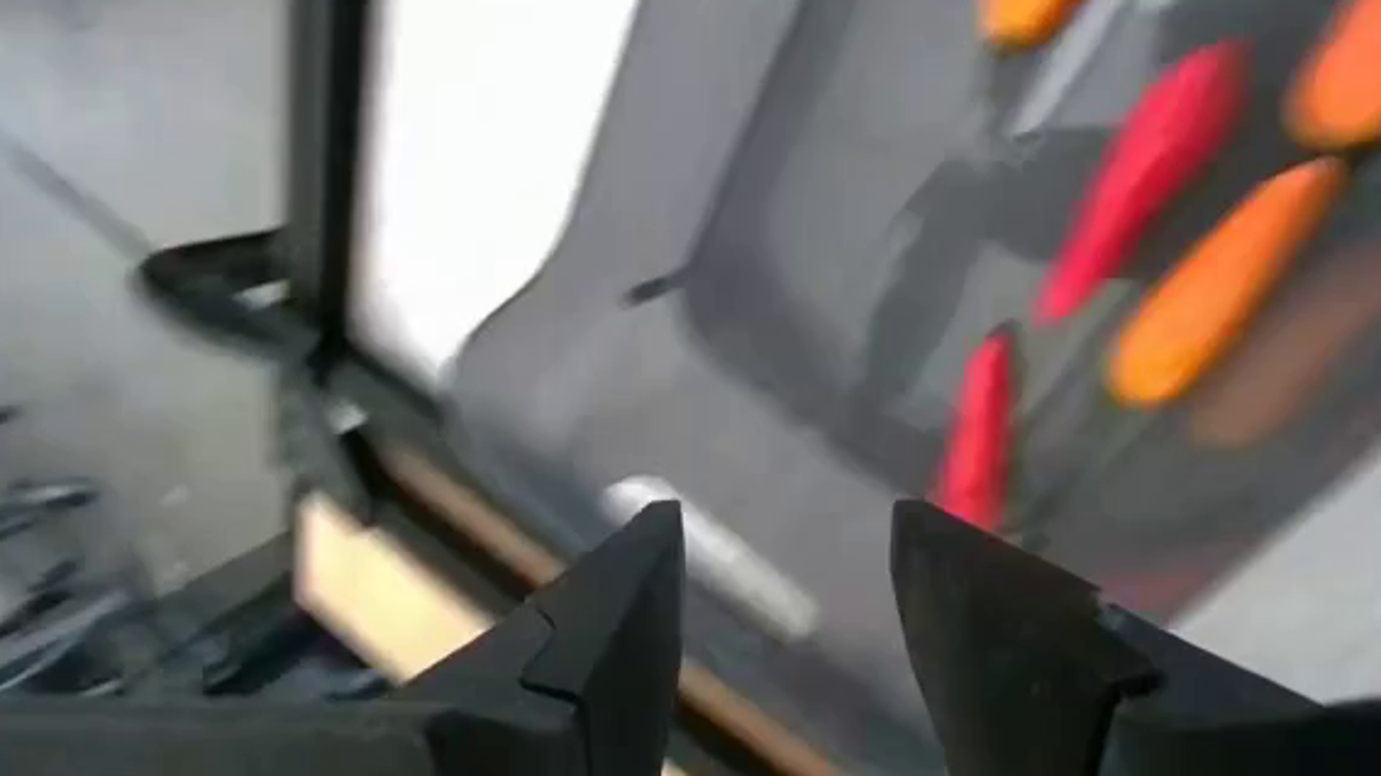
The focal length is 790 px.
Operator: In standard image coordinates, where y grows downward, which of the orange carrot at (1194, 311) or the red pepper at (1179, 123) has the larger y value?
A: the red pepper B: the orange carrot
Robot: B: the orange carrot
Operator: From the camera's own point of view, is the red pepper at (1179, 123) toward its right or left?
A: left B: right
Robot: B: right
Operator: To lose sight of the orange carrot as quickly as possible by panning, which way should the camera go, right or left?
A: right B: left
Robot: B: left
